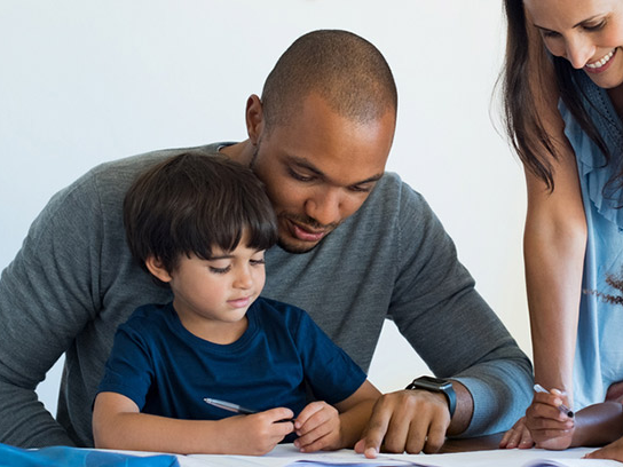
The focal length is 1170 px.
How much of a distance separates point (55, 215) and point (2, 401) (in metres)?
0.24

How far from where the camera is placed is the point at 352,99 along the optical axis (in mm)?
1463

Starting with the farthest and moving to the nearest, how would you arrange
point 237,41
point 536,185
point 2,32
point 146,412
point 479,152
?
point 479,152 > point 237,41 > point 2,32 > point 536,185 > point 146,412

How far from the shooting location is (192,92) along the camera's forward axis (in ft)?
8.82

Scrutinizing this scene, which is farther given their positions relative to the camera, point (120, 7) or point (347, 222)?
point (120, 7)

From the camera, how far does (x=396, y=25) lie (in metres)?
3.10

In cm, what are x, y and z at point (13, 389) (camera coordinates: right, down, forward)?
(-37, 20, 151)

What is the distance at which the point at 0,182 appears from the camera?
2400mm

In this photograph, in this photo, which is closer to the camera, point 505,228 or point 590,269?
point 590,269

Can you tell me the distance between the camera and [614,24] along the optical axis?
4.83 ft

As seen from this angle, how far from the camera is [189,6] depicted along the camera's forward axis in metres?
2.66

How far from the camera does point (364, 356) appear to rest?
5.48 ft

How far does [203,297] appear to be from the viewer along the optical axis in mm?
1400

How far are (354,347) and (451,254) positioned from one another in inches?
7.6

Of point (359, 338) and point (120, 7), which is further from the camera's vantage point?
point (120, 7)

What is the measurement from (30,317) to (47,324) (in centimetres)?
2

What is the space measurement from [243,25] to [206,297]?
148cm

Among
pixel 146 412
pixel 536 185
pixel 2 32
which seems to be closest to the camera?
pixel 146 412

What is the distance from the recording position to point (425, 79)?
10.5ft

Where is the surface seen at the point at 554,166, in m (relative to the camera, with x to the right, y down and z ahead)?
(0.35, -0.10, 1.65)

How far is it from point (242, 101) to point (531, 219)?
1258 mm

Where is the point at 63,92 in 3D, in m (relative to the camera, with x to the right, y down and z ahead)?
(-0.51, -0.29, 2.45)

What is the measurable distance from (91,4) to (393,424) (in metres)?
1.43
